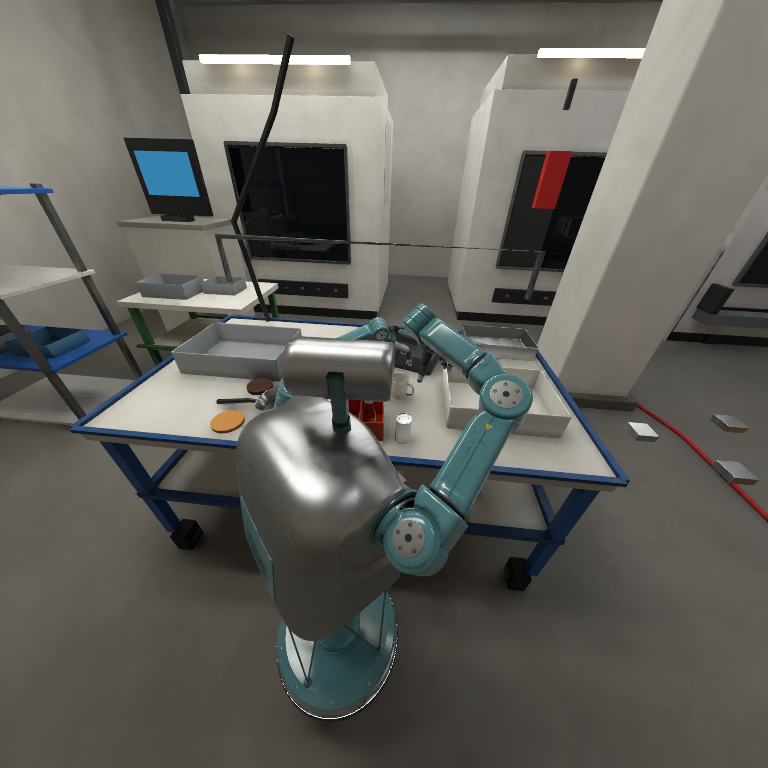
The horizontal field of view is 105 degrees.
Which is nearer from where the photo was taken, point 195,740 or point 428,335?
point 428,335

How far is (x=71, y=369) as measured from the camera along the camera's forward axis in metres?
2.988

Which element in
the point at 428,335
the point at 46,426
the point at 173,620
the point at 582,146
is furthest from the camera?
the point at 582,146

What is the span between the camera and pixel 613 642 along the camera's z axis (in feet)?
4.304

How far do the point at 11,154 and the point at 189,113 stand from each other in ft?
5.451

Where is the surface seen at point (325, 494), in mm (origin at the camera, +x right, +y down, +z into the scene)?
(-95, 179, 472)

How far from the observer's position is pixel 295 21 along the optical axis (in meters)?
4.410

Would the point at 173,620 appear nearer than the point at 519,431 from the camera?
No

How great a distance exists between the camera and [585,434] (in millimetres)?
1144

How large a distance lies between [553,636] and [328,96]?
14.813 feet

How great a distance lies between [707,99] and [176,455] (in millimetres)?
3415

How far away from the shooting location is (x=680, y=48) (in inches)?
63.27

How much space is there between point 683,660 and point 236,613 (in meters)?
1.995

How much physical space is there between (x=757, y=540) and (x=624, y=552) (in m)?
0.849

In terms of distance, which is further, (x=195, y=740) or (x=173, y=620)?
(x=173, y=620)

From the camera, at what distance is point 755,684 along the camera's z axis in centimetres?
121.2

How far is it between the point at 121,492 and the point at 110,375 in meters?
1.691

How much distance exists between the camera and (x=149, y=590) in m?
1.426

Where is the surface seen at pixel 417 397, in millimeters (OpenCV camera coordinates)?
(150, 61, 1310)

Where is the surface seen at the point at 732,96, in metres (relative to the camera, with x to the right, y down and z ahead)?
(1.859, -1.534, 1.557)

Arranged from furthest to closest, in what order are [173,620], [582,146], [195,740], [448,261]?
[448,261] → [582,146] → [173,620] → [195,740]

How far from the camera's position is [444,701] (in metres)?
1.148

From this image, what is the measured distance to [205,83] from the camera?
9.798ft
